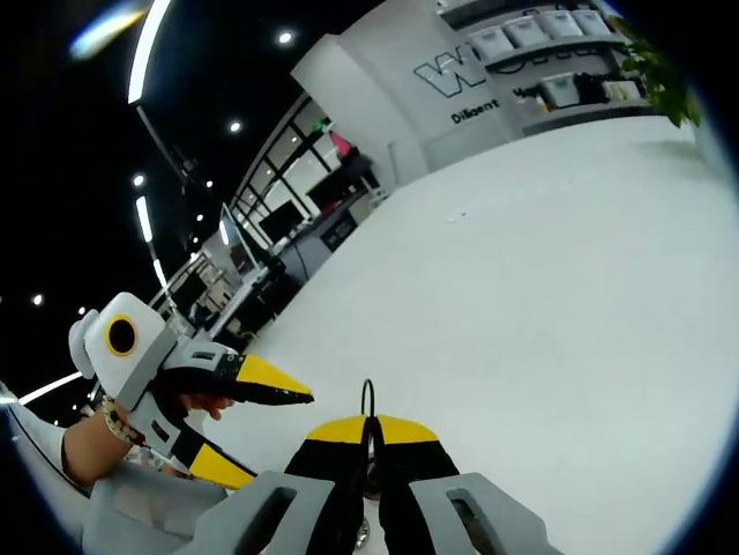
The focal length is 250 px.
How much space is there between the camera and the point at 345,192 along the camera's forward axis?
285.7cm

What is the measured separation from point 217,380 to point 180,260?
218.52 inches

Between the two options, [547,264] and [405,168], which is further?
[405,168]

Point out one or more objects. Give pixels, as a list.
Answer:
- ring (367, 400)

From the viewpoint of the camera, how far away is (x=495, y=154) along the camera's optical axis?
2.185 ft

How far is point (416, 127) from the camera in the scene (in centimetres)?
182.9

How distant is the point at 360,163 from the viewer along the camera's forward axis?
2.175 metres

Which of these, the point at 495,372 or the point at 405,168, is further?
the point at 405,168

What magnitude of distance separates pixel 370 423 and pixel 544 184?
46.8cm

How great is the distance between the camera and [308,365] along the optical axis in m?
0.346

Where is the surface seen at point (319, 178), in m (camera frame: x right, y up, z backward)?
(-0.819, 1.784, -3.402)

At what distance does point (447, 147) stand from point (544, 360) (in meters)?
1.104

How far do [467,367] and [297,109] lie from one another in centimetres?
376.8

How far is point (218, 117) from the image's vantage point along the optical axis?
208.6 cm

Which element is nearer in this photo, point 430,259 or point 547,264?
point 547,264

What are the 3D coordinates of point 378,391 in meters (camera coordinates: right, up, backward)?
(0.006, -0.096, -0.230)

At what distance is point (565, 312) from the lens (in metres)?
0.160

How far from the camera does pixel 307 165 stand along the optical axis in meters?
3.319
